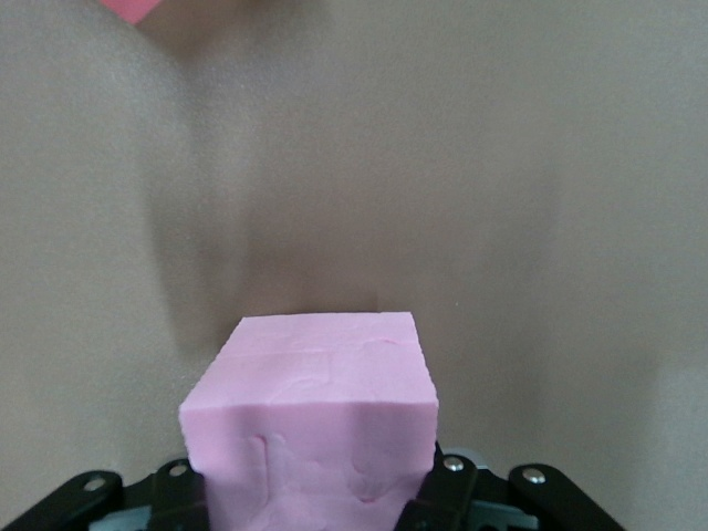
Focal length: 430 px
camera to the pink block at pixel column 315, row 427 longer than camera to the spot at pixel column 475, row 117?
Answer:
No
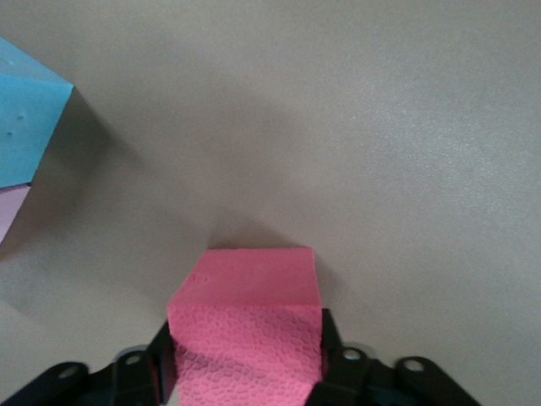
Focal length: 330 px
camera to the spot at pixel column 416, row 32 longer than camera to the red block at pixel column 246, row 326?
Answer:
Yes
